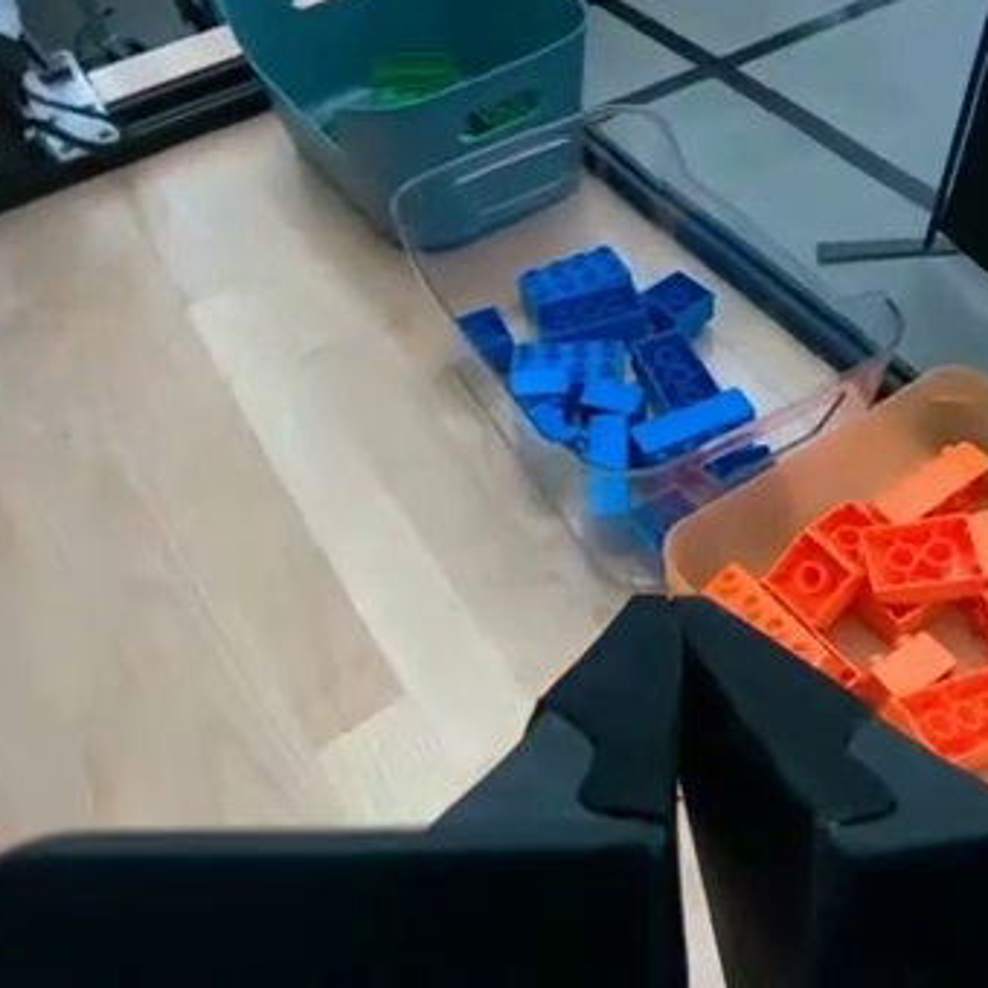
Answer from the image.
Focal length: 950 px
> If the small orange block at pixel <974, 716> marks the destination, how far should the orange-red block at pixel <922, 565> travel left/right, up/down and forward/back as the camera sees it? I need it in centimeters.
right 0.7 cm, then down 5.7 cm, then back 4.1 cm
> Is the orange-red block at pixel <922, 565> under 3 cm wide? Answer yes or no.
no
